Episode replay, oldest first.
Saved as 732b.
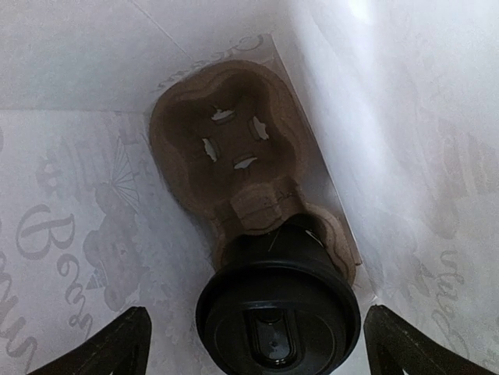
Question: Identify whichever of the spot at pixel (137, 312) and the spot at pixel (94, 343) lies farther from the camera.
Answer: I'd go with the spot at pixel (137, 312).

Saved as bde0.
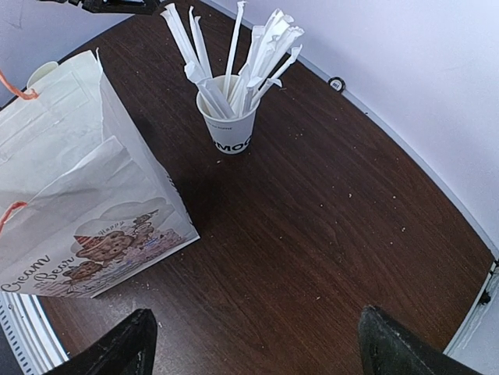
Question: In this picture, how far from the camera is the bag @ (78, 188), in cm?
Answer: The bag @ (78, 188) sits about 14.4 cm away.

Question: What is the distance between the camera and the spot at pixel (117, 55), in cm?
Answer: Somewhere near 55.2 cm.

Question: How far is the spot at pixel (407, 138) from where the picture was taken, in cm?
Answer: It's roughly 47.4 cm from the lens.

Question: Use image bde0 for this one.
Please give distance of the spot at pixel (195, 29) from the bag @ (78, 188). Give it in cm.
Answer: Around 26.2 cm, point to point.

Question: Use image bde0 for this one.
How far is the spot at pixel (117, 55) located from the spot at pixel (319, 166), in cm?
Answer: Around 55.5 cm, point to point.

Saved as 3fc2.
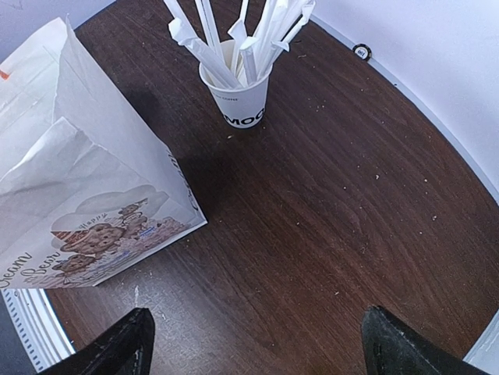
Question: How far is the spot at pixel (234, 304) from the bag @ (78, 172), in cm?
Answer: Roughly 26.1 cm in a straight line.

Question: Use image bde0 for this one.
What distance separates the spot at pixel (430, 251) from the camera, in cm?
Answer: Close to 38.0 cm.

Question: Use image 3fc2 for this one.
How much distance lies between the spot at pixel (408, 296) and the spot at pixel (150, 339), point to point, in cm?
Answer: Somewhere around 34.5 cm.

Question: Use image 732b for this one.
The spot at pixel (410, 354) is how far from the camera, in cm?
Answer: About 6.1 cm from the camera.

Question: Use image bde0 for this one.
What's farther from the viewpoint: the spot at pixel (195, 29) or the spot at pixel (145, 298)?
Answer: I'd go with the spot at pixel (145, 298).

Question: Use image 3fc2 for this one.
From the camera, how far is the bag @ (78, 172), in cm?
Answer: About 12.5 cm from the camera.

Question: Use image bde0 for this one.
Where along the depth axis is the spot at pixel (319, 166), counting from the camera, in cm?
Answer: Close to 43.7 cm.

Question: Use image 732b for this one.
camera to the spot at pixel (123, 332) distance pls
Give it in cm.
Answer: Close to 7.5 cm.

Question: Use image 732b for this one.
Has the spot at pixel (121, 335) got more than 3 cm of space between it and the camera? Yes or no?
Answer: Yes.

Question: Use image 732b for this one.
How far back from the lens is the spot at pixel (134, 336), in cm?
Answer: It's 8.2 cm away.

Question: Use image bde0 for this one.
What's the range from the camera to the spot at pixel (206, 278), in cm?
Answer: It's 36.3 cm away.

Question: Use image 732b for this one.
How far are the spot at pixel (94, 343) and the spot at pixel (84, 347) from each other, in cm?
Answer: Just about 0.4 cm.

